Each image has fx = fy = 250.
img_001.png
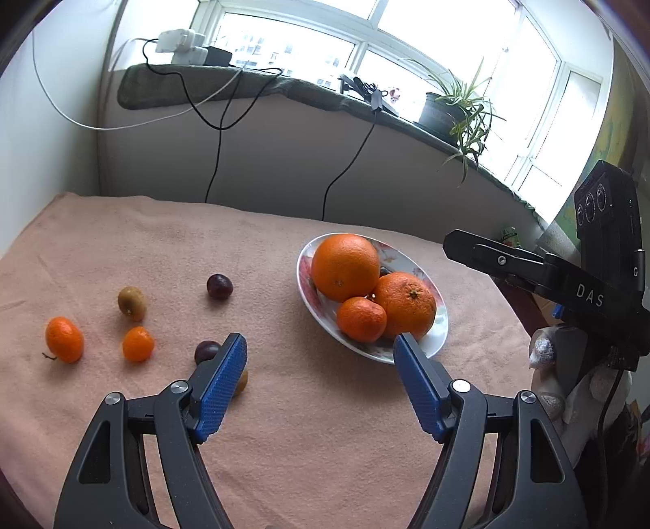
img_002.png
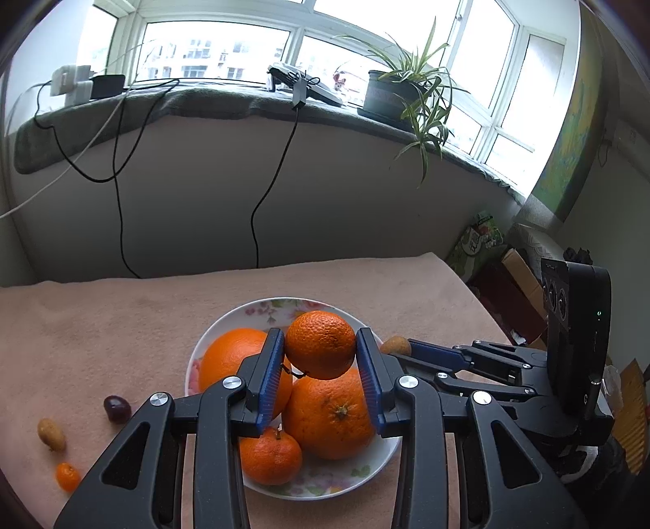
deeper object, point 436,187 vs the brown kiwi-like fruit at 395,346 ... Point 436,187
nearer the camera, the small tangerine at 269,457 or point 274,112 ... The small tangerine at 269,457
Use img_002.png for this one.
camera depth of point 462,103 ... 1211 millimeters
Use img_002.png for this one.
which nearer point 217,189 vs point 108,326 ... Point 108,326
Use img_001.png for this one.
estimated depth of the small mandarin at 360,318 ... 186 millimeters
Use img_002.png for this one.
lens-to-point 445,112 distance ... 313 millimeters
